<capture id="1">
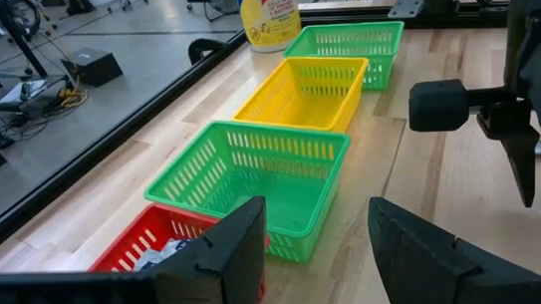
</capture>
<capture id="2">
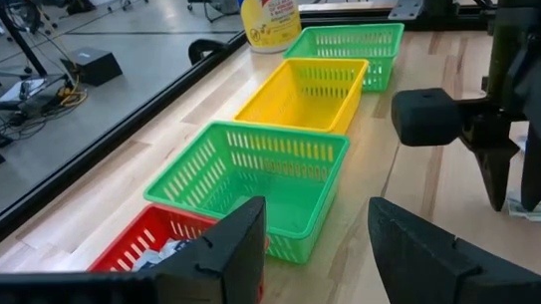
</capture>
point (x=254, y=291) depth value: 0.09 meters
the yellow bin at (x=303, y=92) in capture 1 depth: 0.44 meters
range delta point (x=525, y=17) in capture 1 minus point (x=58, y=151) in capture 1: -2.05 meters
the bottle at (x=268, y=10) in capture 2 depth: 0.56 meters
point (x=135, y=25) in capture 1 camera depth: 4.29 meters
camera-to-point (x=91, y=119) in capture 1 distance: 2.50 meters
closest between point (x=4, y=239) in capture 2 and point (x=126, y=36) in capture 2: point (x=4, y=239) in capture 2
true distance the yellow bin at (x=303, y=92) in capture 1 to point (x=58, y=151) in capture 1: 2.32 meters
